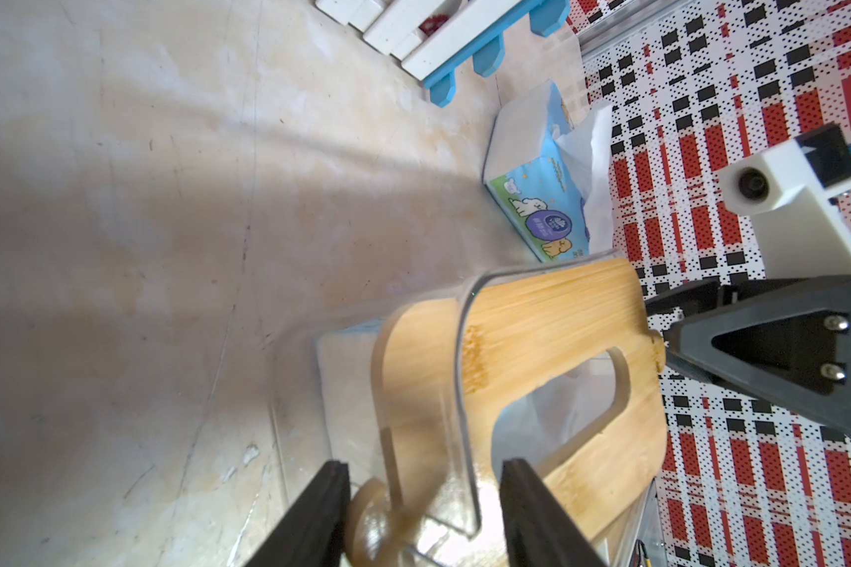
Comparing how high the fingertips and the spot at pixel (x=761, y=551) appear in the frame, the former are higher.
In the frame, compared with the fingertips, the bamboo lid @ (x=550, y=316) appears higher.
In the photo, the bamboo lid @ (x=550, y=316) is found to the right of the gripper.
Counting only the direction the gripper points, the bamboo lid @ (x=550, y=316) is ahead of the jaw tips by 0.048 m.
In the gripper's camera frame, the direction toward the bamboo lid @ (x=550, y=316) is up.
